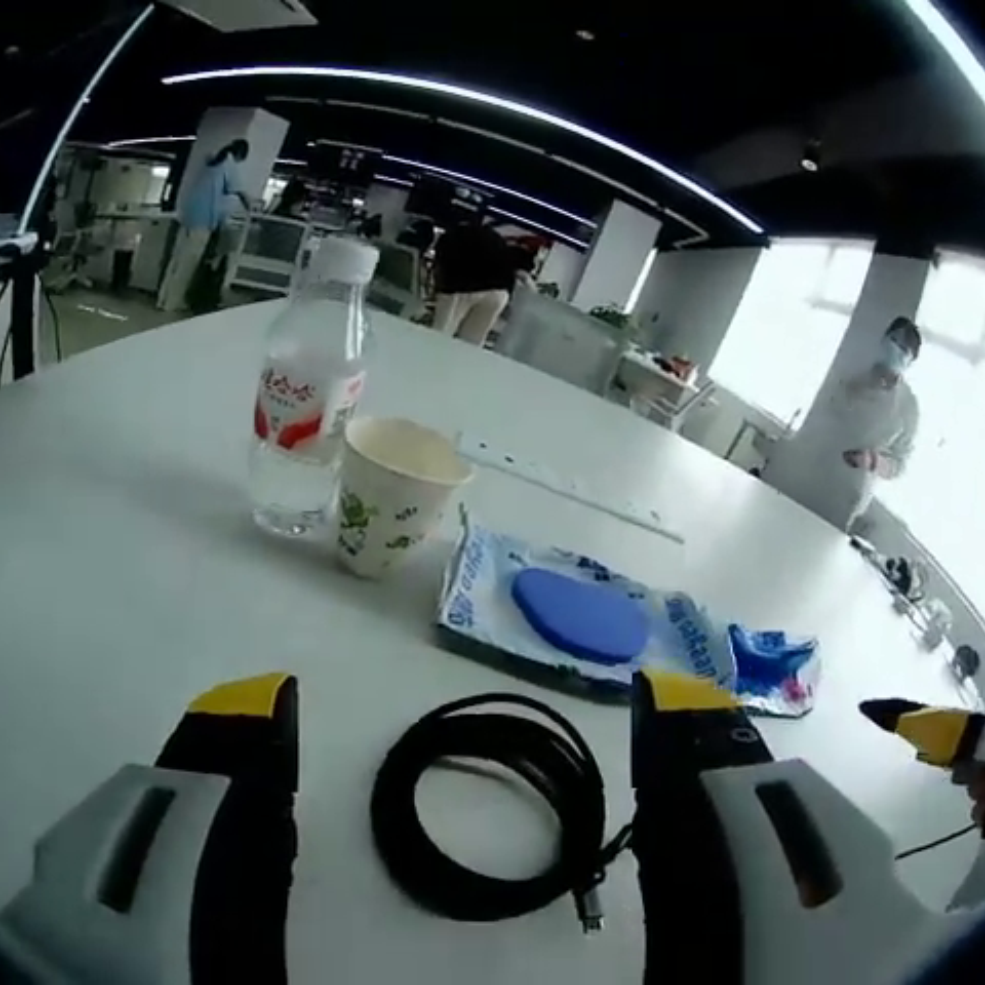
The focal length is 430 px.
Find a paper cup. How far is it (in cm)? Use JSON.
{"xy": [384, 507], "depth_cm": 22.3}
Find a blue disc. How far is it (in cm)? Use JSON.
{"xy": [589, 620], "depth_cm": 27.4}
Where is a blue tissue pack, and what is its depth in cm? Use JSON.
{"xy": [544, 614], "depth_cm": 26.5}
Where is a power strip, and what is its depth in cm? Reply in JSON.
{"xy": [530, 466], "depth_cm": 48.5}
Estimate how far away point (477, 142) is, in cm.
434.2
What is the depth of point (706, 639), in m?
0.272
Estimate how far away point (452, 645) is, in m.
0.233
